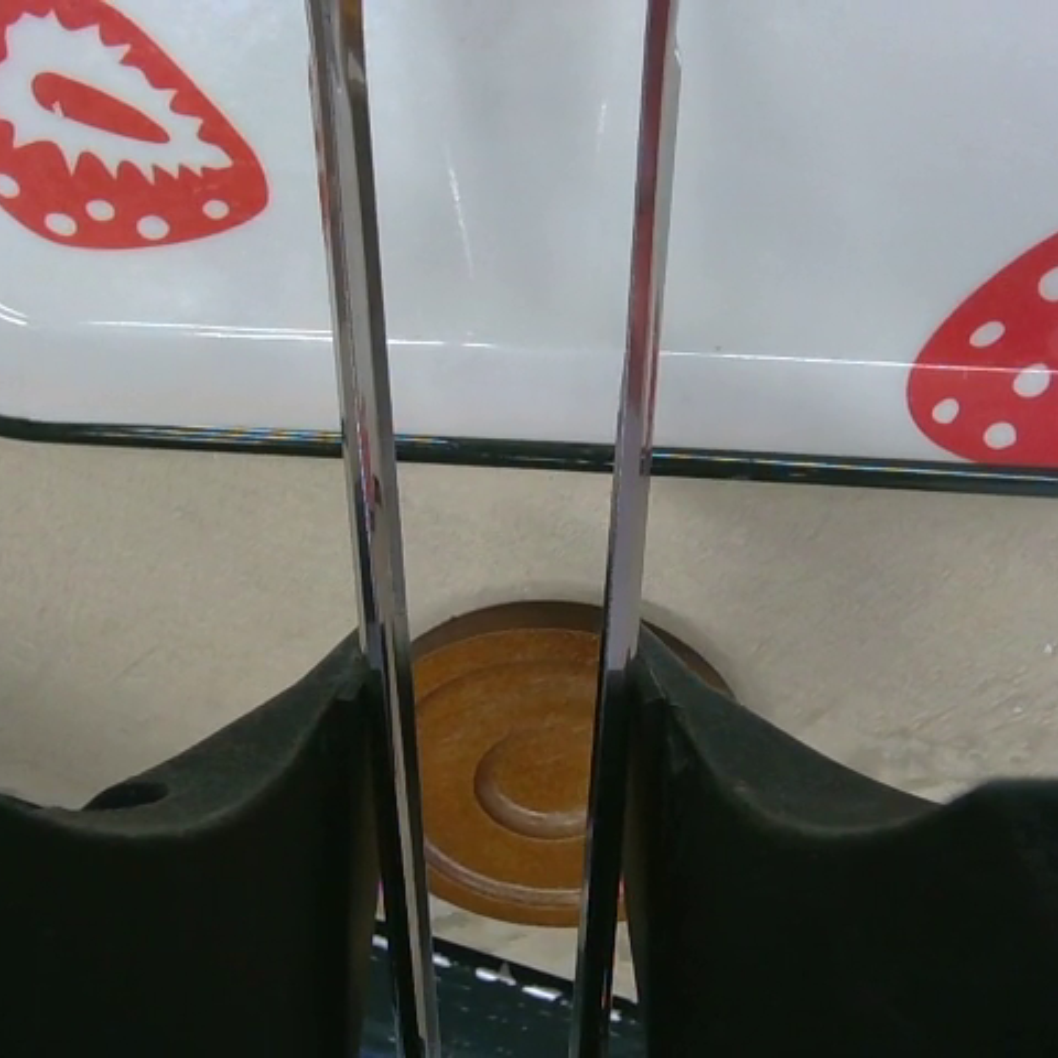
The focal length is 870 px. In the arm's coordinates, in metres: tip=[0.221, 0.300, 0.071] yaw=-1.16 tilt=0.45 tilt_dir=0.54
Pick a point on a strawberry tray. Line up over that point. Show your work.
Strawberry tray: at (56, 230)
Spot straight below the gripper: (520, 496)
Offset right in the image ≈ -0.094 m
Offset up in the image ≈ 0.062 m
Image right, in the arm's axes = (cos(yaw), sin(yaw)) = (cos(-1.16), sin(-1.16)) = (0.399, -0.917)
Image up, in the arm's axes = (-sin(yaw), cos(yaw)) = (0.917, 0.399)
Move = offset right × image right + offset up × image up = -0.094 × (0.399, -0.917) + 0.062 × (0.917, 0.399) = (0.019, 0.111) m
Goal = tip + move = (0.221, 0.300) + (0.019, 0.111) = (0.240, 0.411) m
Length of the move = √(0.019² + 0.111²) = 0.113 m
Already lined up (within 0.02 m)? 0.113 ≥ 0.02, so no
